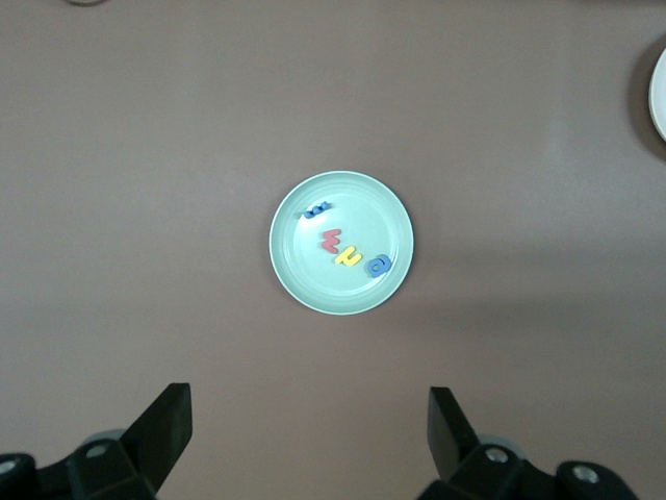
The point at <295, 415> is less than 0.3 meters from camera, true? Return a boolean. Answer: False
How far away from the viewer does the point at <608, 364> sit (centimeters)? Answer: About 58 centimeters
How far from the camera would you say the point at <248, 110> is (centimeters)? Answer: About 58 centimeters
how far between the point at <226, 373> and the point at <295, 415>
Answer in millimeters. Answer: About 122 millimeters
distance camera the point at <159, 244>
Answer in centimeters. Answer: About 60 centimeters
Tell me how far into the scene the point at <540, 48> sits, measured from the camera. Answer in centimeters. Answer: About 55 centimeters
